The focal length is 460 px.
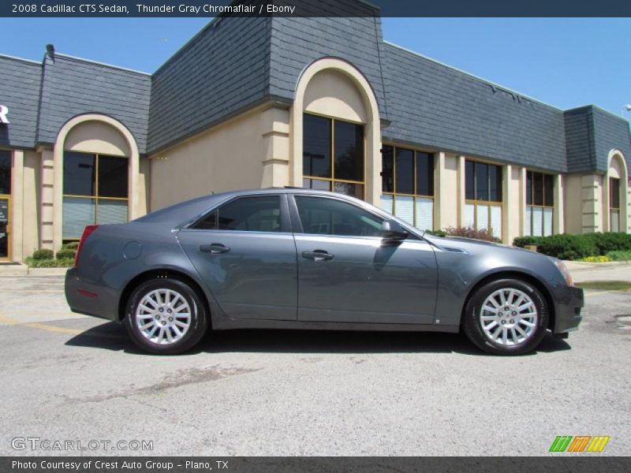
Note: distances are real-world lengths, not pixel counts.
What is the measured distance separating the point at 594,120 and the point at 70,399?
23574 mm

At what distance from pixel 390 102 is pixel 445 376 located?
11.7 metres

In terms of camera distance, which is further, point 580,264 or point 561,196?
point 561,196

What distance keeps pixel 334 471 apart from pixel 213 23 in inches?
548

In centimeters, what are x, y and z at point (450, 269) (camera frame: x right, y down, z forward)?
(128, 31, 432)

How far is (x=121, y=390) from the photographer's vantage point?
3.46m

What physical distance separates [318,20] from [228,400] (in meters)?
10.3

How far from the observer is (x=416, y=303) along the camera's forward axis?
4312mm

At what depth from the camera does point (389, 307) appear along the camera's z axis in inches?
170

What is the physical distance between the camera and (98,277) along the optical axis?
4.50 meters

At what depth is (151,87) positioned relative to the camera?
17.6 m

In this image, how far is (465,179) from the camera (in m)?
17.4

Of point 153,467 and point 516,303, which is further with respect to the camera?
point 516,303

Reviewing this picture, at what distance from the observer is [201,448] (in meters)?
2.58

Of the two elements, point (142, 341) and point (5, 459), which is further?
point (142, 341)

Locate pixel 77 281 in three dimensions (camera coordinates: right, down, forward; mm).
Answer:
(-2407, 451, 4613)

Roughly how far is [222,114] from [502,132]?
11813 mm

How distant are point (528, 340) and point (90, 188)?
15631mm

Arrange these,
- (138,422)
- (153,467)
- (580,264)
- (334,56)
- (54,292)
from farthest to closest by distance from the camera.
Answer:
(580,264) → (334,56) → (54,292) → (138,422) → (153,467)

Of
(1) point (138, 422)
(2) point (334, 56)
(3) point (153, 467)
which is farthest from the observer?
(2) point (334, 56)

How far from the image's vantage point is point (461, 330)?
16.5 ft

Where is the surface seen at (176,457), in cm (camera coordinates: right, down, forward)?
(-76, 120, 248)

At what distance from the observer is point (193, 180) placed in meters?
14.2
